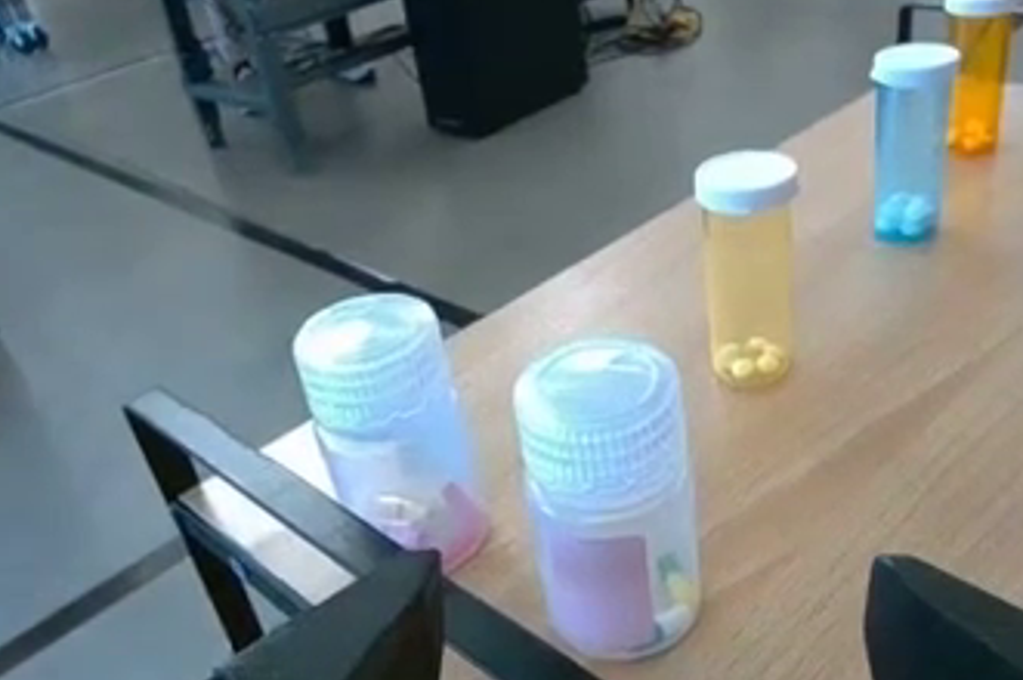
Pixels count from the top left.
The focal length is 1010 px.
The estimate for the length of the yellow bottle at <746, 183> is six centimetres.
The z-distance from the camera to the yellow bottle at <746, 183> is twenty-six centimetres.
